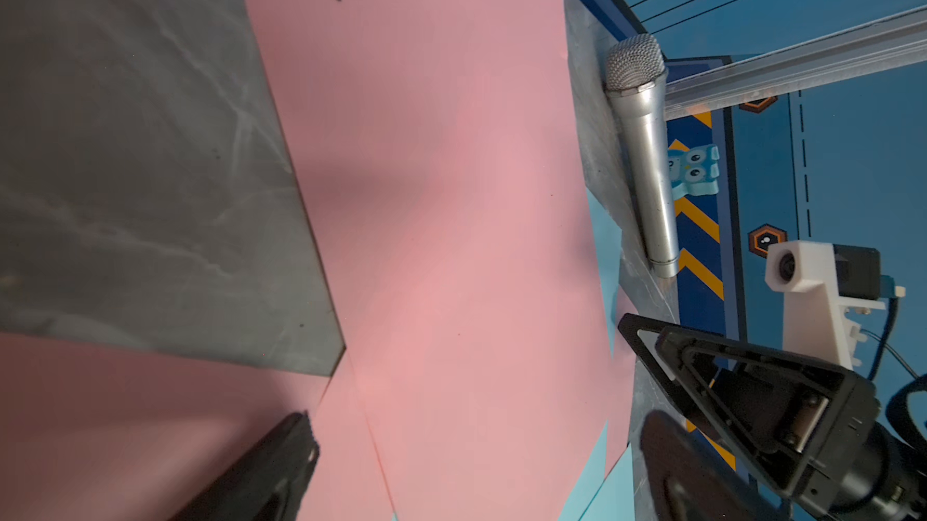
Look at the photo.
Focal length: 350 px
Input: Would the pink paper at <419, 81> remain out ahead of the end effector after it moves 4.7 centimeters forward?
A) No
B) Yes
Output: B)
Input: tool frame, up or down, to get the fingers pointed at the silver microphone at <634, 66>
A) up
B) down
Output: A)
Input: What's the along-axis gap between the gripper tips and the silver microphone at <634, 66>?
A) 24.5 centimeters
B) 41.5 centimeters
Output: A)
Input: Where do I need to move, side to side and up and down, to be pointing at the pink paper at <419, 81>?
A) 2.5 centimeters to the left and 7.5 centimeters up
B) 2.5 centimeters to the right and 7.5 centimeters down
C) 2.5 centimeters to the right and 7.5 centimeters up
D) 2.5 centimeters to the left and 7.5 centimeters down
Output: A)
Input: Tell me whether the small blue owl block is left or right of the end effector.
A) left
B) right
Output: B)
